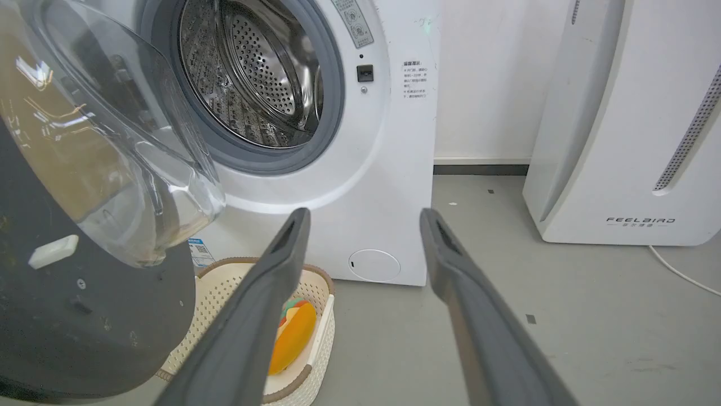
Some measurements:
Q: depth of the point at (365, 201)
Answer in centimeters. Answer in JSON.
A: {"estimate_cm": 49.6}
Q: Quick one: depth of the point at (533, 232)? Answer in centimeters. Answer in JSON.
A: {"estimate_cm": 75.4}
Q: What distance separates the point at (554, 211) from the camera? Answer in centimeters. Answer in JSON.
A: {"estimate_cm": 64.6}
